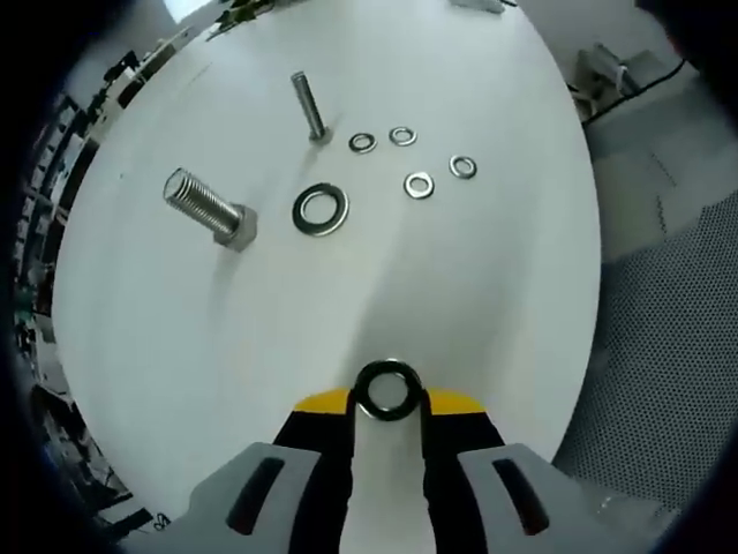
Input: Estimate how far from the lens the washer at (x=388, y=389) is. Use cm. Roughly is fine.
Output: Around 12 centimeters.
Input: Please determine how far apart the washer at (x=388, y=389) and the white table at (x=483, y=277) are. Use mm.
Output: My estimate is 83 millimeters.
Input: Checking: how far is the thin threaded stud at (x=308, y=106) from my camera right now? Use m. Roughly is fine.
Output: The camera is 0.12 meters from the thin threaded stud at (x=308, y=106).
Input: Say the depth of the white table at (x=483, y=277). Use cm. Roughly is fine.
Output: I'd say 13 centimeters.
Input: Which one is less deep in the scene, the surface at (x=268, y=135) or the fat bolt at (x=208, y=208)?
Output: That would be the fat bolt at (x=208, y=208).
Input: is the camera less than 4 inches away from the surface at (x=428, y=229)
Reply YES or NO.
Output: NO
